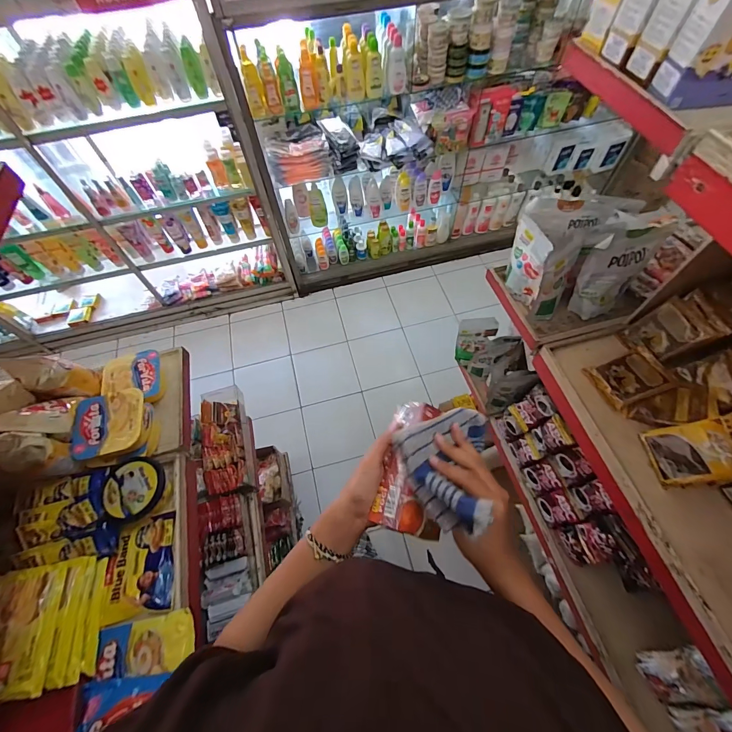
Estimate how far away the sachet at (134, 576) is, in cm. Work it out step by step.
Endpoints: (175, 513), (101, 626)
Real size: about 21.0 cm
Apparent size = sqrt((175 - 101)^2 + (626 - 513)^2) = 135 px
Focal length: about 340 px
Distance = focal length * real size / apparent size = 340 * 21.0 / 135 = 52.9 cm
